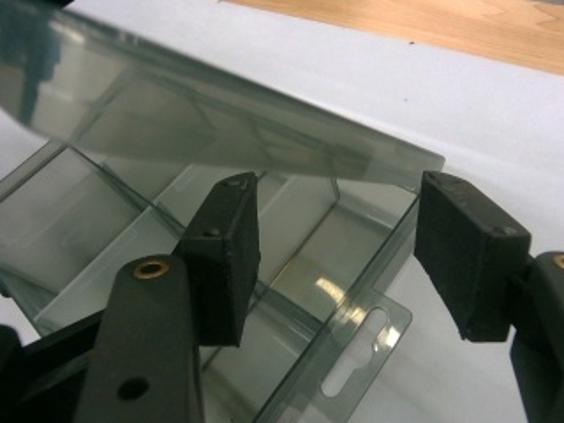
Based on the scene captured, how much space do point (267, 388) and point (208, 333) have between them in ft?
0.276

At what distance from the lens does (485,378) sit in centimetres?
13.5

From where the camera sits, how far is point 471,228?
78 mm

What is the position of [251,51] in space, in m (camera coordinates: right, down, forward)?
(-0.023, -0.123, 0.297)

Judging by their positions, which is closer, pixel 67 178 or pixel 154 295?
pixel 154 295

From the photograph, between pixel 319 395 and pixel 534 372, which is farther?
pixel 319 395

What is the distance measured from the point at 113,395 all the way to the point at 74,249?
0.180m

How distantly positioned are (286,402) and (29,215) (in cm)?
18.9

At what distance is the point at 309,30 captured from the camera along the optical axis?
291 millimetres

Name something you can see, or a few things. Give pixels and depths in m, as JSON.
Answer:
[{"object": "box", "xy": [80, 238], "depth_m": 0.208}]

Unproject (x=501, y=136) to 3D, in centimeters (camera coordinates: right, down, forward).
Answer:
(11.3, -3.9, 18.8)

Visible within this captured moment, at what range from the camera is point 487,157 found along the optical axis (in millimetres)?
185

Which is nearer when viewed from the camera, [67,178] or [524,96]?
[524,96]

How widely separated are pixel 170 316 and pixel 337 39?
261mm

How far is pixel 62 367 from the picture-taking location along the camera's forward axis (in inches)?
2.66

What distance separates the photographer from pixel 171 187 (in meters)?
0.175

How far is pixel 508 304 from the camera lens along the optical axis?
0.075m

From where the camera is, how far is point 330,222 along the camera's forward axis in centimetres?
18.9
